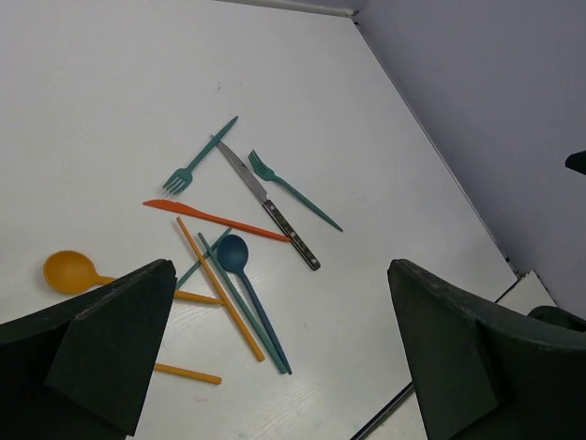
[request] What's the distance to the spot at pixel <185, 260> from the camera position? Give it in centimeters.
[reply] Its depth is about 41.1 centimeters.
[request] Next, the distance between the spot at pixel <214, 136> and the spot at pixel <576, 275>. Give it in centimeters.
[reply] Straight line: 73.4 centimeters.
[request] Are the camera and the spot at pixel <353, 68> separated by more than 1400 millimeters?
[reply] no
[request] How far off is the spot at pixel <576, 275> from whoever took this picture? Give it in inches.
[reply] The camera is 28.1 inches from the spot at pixel <576, 275>.
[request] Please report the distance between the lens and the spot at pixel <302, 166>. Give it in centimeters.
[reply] Roughly 56.9 centimeters from the viewpoint.
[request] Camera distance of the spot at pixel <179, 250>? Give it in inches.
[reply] 16.2 inches, roughly.
